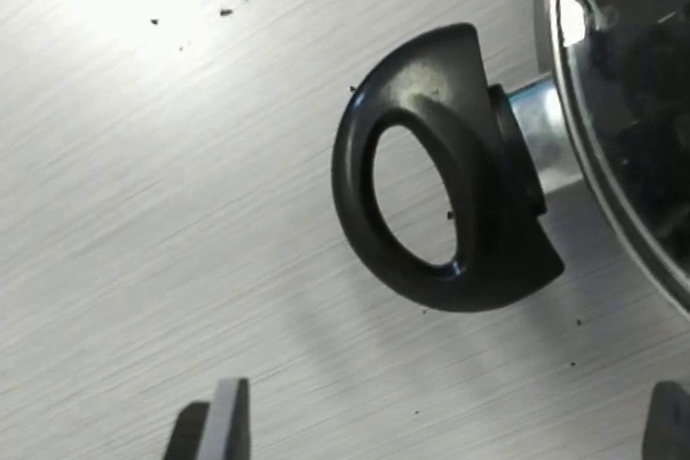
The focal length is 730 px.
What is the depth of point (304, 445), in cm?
36.3
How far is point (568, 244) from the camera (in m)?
0.313
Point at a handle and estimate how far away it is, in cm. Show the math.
Pixel: (424, 93)
Opposite edges: (383, 59), (482, 308)
Size in pixels = sqrt((482 - 383)^2 + (308 - 59)^2) = 268 px
Real size ≈ 7.7 cm
Distance from the camera = focal length * real size / size in pixels = 730 * 7.7 / 268 = 21.0 cm
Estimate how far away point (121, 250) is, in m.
0.351
